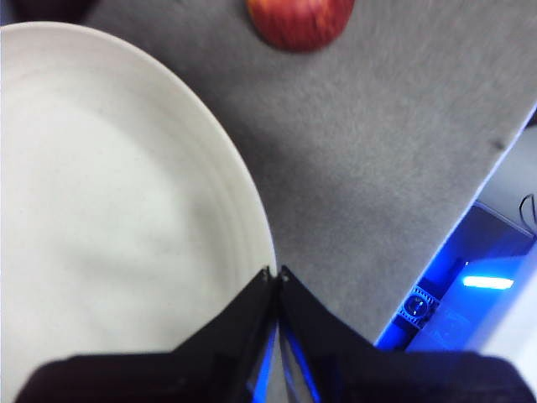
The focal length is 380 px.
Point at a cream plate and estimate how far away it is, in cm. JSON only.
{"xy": [110, 193], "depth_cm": 16.2}
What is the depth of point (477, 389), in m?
0.052
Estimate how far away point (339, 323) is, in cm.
9.1
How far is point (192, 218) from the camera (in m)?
0.157
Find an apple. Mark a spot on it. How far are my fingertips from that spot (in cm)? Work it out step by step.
Where the fingertips would meet: pixel (274, 279), depth ≈ 13.3 cm
Apple: pixel (300, 18), depth ≈ 22.7 cm
Forward = object depth - fingertip depth = 22.7 - 13.3 = 9.4 cm
Right of the fingertips ≈ 1.5 cm
Down from the fingertips ≈ -13.6 cm
Straight-line distance = √(forward² + right² + down²) = √(9.4² + 1.5² + (-13.6)²) = 16.6 cm
